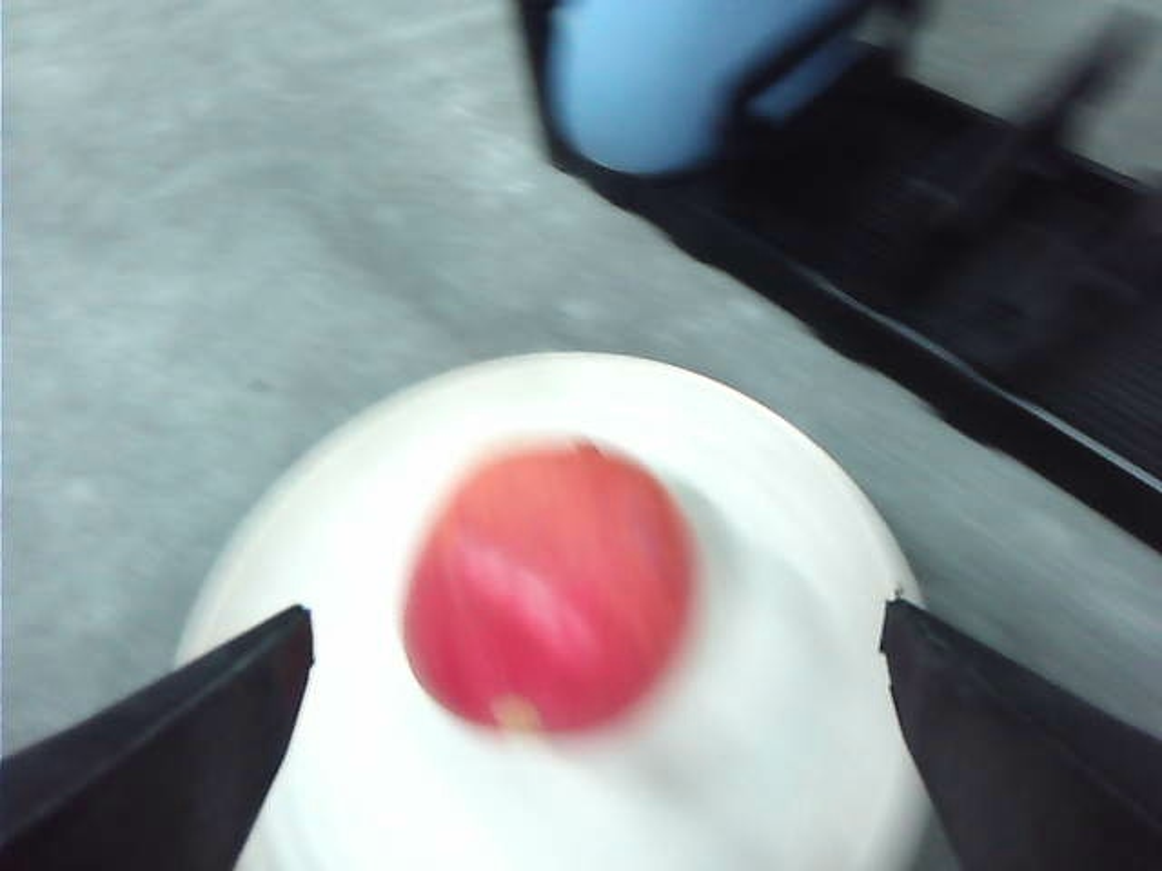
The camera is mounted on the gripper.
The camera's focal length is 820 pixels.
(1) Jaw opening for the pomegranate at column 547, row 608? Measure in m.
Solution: Around 0.068 m.
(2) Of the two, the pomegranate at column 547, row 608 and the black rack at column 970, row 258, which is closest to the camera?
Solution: The pomegranate.
